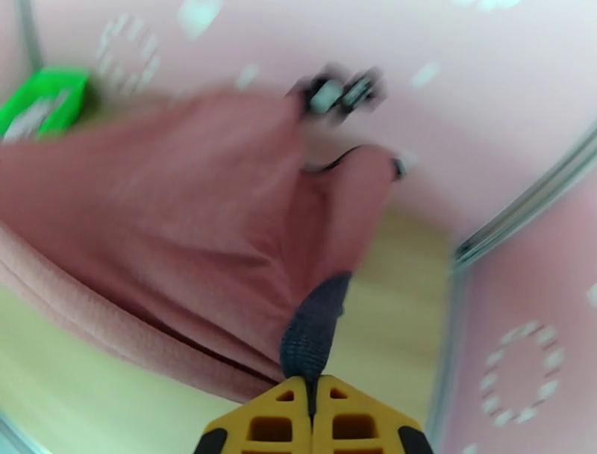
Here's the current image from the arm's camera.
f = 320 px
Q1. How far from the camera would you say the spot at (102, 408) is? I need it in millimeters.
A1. Approximately 327 millimetres.

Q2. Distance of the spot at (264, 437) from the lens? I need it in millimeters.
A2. Looks like 72 millimetres.

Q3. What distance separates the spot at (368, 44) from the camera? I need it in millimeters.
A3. Somewhere near 365 millimetres.

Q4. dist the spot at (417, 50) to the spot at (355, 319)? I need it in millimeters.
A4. Somewhere around 414 millimetres.

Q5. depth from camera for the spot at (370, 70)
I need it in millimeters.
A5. Estimated at 399 millimetres.

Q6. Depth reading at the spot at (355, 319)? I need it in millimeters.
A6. About 489 millimetres.

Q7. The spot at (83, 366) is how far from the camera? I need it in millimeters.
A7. The depth is 346 millimetres.

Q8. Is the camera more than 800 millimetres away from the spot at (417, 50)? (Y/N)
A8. N.

